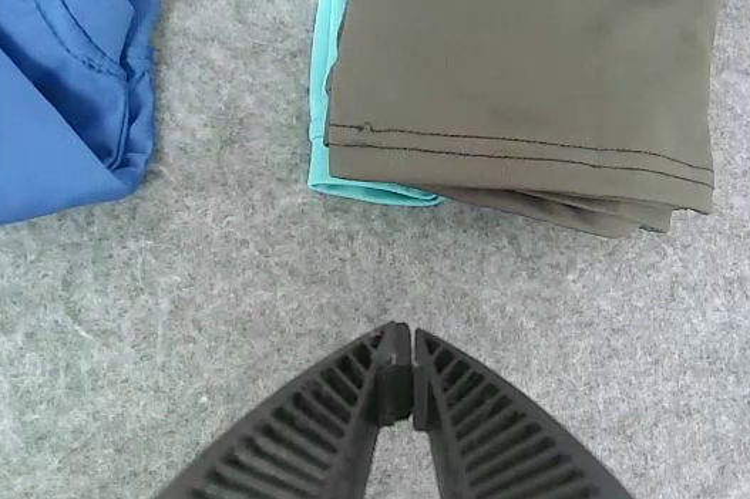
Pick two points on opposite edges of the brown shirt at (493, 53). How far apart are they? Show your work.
True span ~ 16.1 cm
Opposite edges: (313, 39), (711, 70)
Span in the image = sqrt((711 - 313)**2 + (70 - 39)**2) = 399 px
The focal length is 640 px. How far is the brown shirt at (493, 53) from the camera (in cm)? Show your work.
Distance = focal length * true span / span in the image = 640 * 16.1 / 399 = 25.8 cm
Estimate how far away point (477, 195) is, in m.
0.236
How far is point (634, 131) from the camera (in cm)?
24.4
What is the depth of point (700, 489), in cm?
29.0
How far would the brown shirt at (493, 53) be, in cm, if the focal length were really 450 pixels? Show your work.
Distance = focal length * true span / span in the image = 450 * 16.1 / 399 = 18.2 cm
